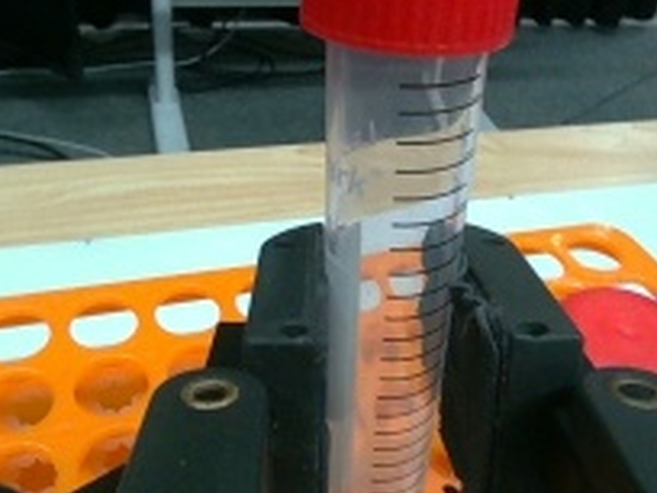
Q1. What is the depth value of the spot at pixel (429, 414), in centimetres? Digits only.
A1. 9.1

Q2. Of the red-capped centrifuge tube at (400, 198) and the spot at pixel (597, 159), is the latter farther from the camera?
A2. Yes.

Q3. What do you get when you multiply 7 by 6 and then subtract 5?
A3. The result is 37.

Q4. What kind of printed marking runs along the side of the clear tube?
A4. A column of short black graduation lines runs along the tube.

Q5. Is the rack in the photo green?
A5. No, it is orange.

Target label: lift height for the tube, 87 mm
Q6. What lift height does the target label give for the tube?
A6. The label gives a lift height of 87 mm.

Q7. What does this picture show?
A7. A clear plastic tube with a red cap stands between black gripper jaws, with an orange rack full of round holes behind it.

Q8. Which lies at a shorter distance from the camera: the spot at pixel (107, 49) or the spot at pixel (475, 397)?
A8. spot at pixel (475, 397)

